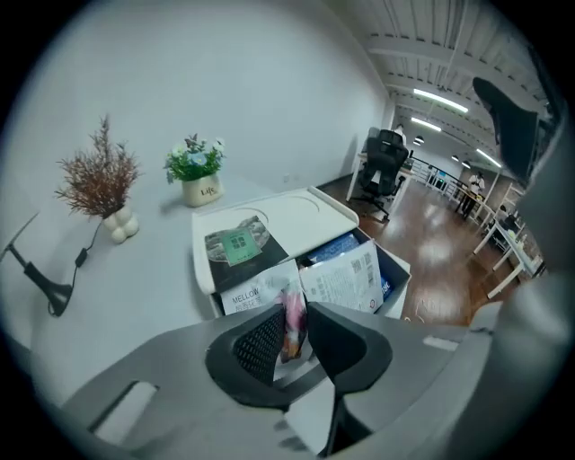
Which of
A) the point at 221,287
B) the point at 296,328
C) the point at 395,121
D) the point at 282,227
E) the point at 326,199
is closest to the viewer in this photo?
the point at 296,328

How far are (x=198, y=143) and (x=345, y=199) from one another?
2054 millimetres

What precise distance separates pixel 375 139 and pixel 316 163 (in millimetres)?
842

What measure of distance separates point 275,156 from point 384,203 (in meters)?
1.665

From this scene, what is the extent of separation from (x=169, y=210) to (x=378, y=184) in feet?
6.271

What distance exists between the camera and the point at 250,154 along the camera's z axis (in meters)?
1.063

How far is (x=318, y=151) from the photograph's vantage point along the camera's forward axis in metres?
1.687

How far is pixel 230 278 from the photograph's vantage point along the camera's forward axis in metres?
0.122

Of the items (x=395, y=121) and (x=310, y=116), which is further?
(x=395, y=121)

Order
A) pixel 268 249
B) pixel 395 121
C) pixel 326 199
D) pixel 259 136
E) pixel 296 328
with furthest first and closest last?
pixel 395 121
pixel 259 136
pixel 326 199
pixel 268 249
pixel 296 328

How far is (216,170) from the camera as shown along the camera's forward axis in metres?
0.335

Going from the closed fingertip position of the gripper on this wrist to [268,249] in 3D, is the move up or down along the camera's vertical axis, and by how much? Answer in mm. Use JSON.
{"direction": "up", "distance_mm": 32}

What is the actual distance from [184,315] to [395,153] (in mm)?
1911

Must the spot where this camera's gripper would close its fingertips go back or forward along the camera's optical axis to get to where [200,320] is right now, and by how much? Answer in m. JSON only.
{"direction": "forward", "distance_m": 0.035}

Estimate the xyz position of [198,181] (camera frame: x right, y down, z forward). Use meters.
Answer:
(-0.247, -0.135, 0.313)

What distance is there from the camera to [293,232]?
0.189 metres

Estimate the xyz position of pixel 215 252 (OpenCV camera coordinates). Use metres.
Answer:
(-0.084, 0.025, 0.141)

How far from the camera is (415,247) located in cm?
130.6

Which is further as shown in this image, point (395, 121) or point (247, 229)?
point (395, 121)

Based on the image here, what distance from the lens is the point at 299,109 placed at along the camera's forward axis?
3.623 feet

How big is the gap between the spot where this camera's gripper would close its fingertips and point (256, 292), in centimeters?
4.1

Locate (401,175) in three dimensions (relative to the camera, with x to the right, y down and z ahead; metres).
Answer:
(1.435, -0.713, 1.382)

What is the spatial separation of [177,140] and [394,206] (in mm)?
2379

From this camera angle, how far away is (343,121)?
170.4 centimetres

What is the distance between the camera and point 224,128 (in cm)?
78.6

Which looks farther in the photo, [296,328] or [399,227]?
[399,227]

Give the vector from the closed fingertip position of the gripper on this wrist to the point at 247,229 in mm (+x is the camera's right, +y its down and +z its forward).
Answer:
(-63, -55, 63)
